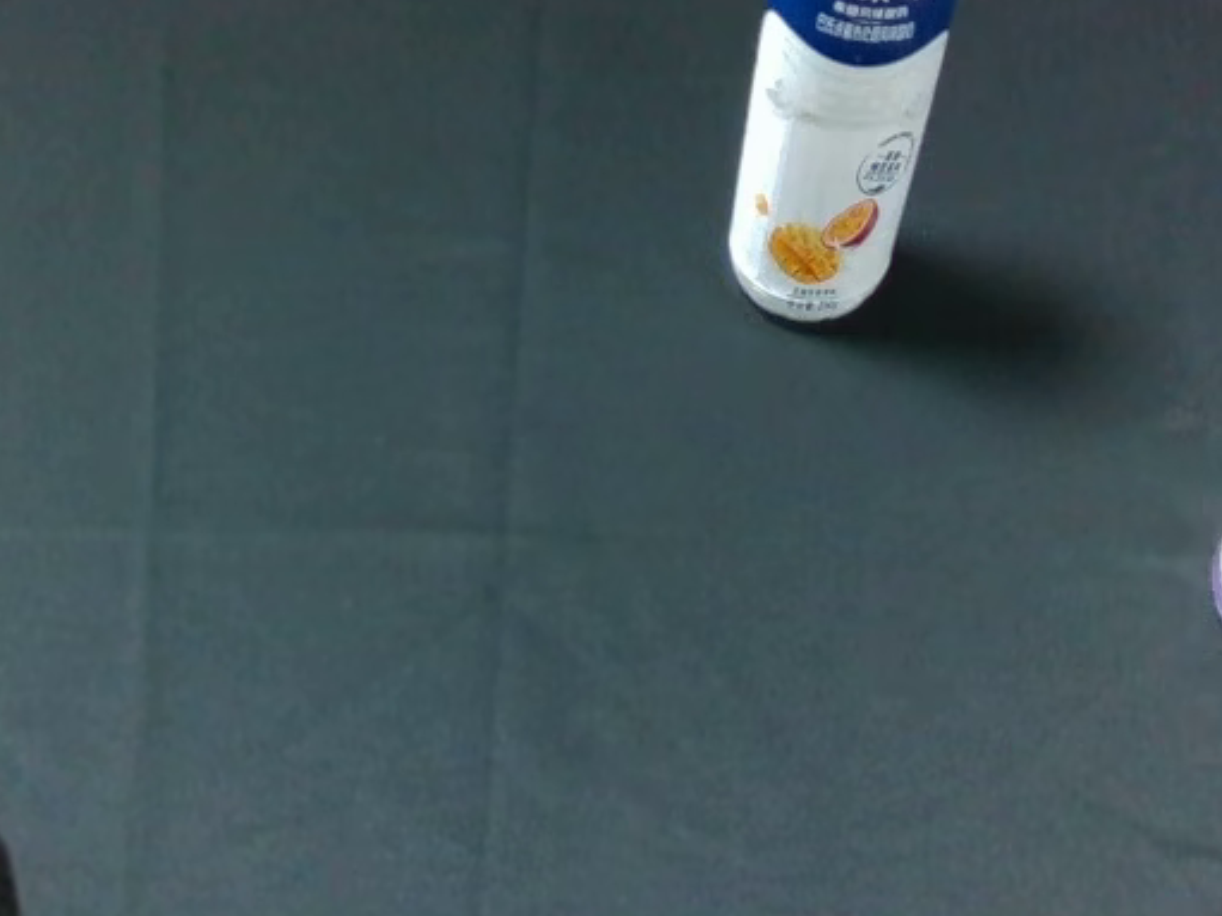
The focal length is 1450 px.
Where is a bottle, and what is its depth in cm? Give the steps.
Pixel: (833, 159)
Opposite edges: (745, 129), (918, 158)
Apparent span = √((918 − 745)² + (158 − 129)²) = 175 px
Physical span ≈ 4.9 cm
Distance = focal length × physical span ÷ apparent span = 1450 × 4.9 ÷ 175 = 40.6 cm
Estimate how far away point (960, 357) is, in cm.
44.7
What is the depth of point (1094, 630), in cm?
39.6
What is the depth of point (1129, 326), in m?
0.45
